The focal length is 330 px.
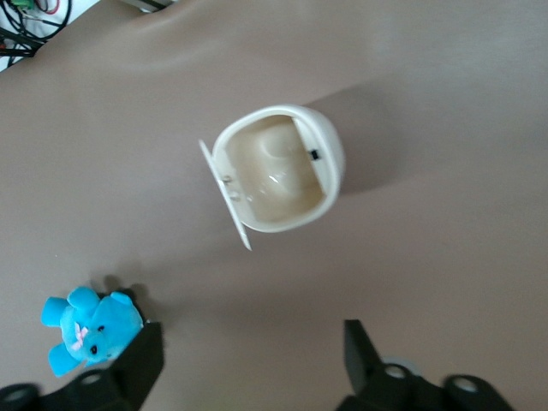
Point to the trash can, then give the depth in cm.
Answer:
(277, 169), 47.5 cm

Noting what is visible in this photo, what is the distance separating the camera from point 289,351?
58.5 cm

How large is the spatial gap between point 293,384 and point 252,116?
0.501 m

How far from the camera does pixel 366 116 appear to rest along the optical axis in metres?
0.435

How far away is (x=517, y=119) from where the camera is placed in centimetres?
38.8

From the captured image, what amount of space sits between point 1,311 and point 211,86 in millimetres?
811

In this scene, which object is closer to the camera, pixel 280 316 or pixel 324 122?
pixel 324 122

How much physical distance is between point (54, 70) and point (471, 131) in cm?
65.5

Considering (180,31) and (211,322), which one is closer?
(180,31)

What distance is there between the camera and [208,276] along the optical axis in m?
0.591

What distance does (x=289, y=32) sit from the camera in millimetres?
433

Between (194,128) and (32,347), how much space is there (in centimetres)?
75.3

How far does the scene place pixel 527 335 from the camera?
0.456m

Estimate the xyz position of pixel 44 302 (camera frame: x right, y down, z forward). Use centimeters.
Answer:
(-54.3, 22.4, 75.8)

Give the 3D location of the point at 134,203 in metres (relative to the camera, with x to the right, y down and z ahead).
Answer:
(-0.260, -0.005, 0.593)

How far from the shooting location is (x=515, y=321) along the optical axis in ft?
1.494

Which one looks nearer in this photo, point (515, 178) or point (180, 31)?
point (515, 178)

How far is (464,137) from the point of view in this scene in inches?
16.14
